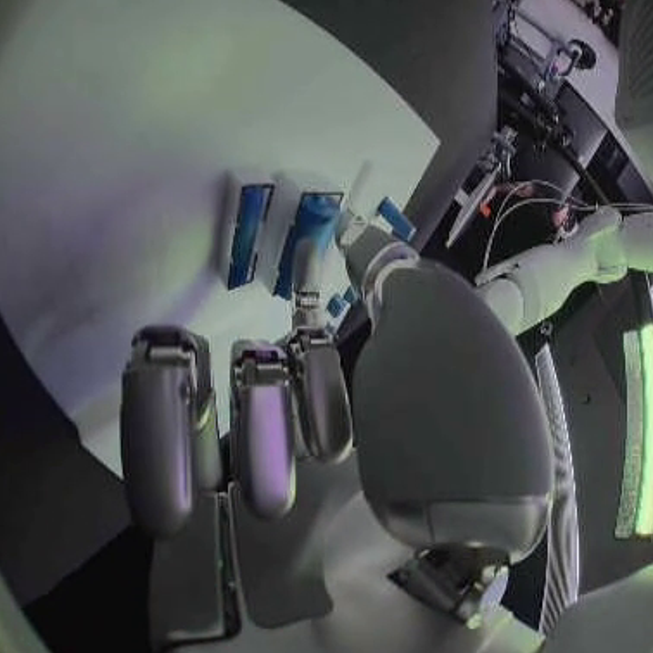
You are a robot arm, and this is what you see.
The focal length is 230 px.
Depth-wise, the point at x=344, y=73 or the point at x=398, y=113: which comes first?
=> the point at x=344, y=73
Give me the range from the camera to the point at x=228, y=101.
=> 2.9 inches
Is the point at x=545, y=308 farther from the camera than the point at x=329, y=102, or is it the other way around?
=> the point at x=545, y=308
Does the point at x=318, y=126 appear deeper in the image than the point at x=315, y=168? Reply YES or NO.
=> NO
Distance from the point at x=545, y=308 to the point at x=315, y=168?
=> 16.3 inches
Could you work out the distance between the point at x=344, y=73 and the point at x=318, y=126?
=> 1.2 inches
